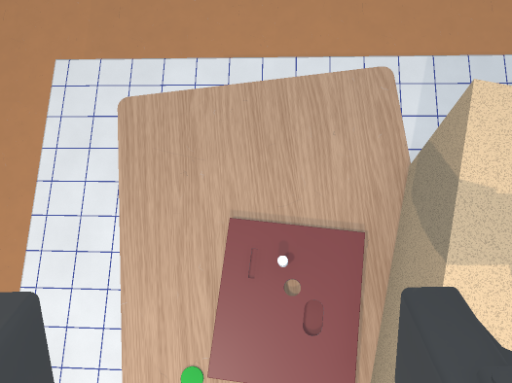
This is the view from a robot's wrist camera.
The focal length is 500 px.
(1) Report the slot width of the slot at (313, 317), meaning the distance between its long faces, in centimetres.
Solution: 1.6 centimetres
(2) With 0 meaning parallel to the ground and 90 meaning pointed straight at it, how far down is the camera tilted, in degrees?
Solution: 76°
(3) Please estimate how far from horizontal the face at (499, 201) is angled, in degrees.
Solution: 0°
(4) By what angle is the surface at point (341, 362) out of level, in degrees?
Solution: 0°
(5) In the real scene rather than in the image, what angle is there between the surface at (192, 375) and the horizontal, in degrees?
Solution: 0°
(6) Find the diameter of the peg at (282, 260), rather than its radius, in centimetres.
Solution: 0.8 centimetres
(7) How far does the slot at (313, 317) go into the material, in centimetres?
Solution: 0.6 centimetres
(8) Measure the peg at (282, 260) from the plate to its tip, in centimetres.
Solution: 1.5 centimetres
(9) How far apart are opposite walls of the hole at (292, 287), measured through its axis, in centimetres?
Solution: 1.4 centimetres
